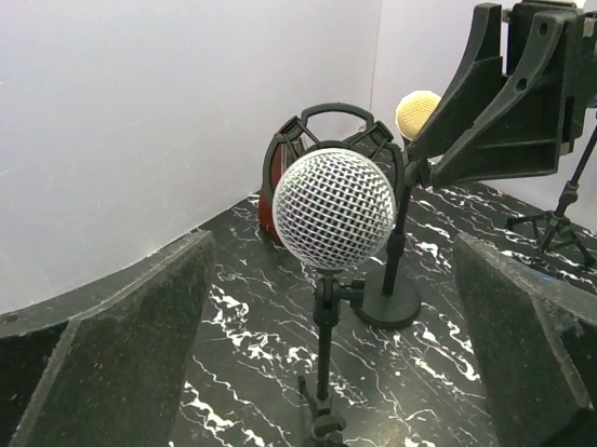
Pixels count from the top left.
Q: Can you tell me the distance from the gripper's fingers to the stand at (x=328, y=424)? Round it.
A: around 12 inches
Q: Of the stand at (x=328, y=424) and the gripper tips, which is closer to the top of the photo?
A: the gripper tips
